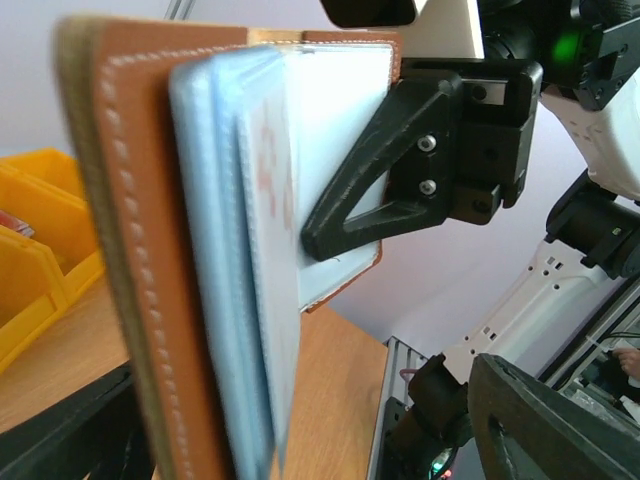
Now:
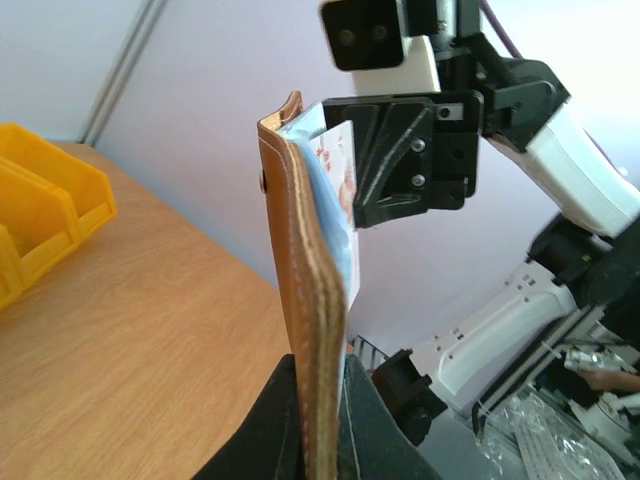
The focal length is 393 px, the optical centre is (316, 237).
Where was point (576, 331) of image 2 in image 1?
[623, 323]
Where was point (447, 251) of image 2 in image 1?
[479, 246]
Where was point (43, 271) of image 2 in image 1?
[84, 288]
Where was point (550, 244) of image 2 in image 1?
moved
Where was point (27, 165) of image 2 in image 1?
[64, 187]
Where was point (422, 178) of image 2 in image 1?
moved
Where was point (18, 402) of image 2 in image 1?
hidden
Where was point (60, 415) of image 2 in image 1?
hidden
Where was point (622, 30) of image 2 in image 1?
out of view
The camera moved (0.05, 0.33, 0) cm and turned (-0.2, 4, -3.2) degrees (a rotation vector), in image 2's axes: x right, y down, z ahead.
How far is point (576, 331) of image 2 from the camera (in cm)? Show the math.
Match in image 1: (623, 323)
Lens distortion: small
Without the rotation = (623, 323) rotated by (0.2, -4, 3.2) degrees = (576, 333)
Shift in y = 333 - 331 = 2 px, too small to triangulate
Depth ≈ 71.2 cm
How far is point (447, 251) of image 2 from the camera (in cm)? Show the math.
Match in image 1: (479, 246)
Lens distortion: small
Without the rotation = (479, 246) rotated by (0.2, -4, 3.2) degrees = (447, 253)
Shift in y = 253 - 251 = 2 px, too small to triangulate
Depth ≈ 75.5 cm
